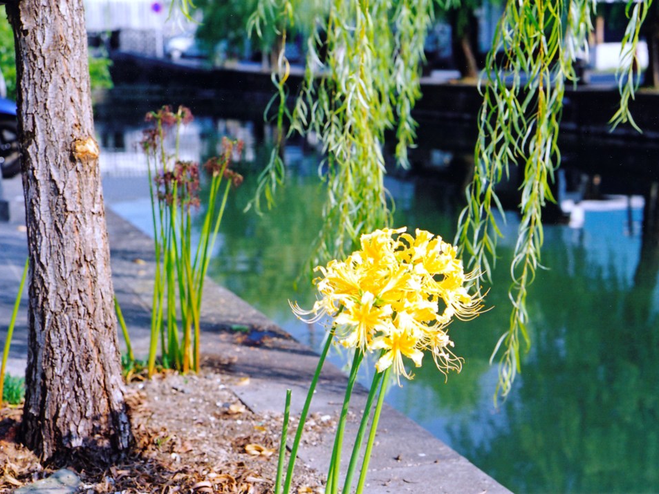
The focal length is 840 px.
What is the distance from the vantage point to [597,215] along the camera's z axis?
9046mm

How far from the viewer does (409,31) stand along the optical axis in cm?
407

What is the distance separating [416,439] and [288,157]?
11.5 meters

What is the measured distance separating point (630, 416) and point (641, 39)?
2212cm

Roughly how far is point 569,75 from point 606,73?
2653 centimetres

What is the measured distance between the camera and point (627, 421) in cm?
408

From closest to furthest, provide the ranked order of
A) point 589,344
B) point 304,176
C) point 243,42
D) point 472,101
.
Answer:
point 589,344 → point 304,176 → point 472,101 → point 243,42

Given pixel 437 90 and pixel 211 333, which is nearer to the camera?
pixel 211 333

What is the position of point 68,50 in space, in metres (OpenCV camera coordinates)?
(-0.83, -0.62, 2.68)

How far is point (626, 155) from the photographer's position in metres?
13.6

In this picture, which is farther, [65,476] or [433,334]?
[65,476]

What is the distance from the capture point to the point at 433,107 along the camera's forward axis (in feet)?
67.9

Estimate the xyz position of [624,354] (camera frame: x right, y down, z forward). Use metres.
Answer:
(1.74, 0.63, 4.95)

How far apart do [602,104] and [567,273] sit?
984 cm

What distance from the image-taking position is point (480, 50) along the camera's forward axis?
3345 centimetres

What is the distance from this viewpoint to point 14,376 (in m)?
3.75

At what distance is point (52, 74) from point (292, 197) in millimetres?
7641

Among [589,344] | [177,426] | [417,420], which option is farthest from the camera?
[589,344]

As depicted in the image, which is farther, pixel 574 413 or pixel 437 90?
pixel 437 90

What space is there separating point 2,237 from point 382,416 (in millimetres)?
4553

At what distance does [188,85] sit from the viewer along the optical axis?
3546 centimetres

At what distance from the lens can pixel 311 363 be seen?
13.9ft

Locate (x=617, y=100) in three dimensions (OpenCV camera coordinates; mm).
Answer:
(5120, -2609, 14980)
